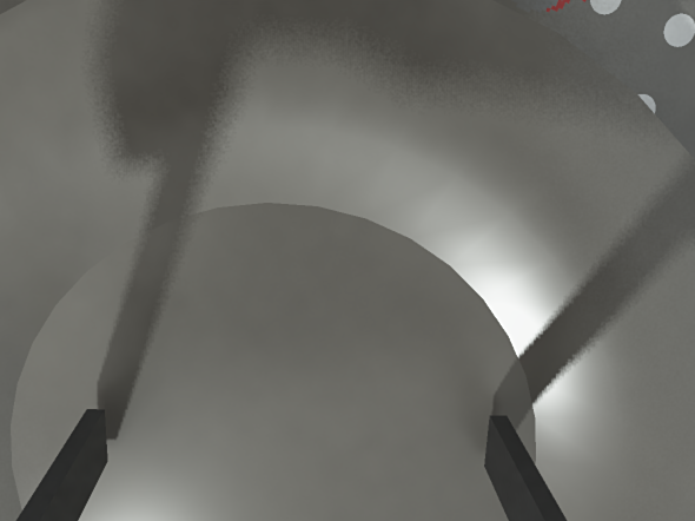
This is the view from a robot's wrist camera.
Question: From the wrist camera's point of view, how high or low is pixel (675, 37) relative to the gripper's aim?
Answer: Up by 7.3 centimeters.

Question: Do we move right or left to line up with pixel (675, 37)?
Answer: Right.

Question: Relative to the gripper, is pixel (668, 0) on the left?
Answer: No.

Question: Looking through the gripper camera, what's the vertical distance between the gripper's aim line and the plate at (310, 283)?
Answer: Up by 3.0 centimeters.

Question: In the eye-in-hand camera, how far vertically is pixel (668, 0) from the gripper's approach line?
Answer: Up by 7.9 centimeters.

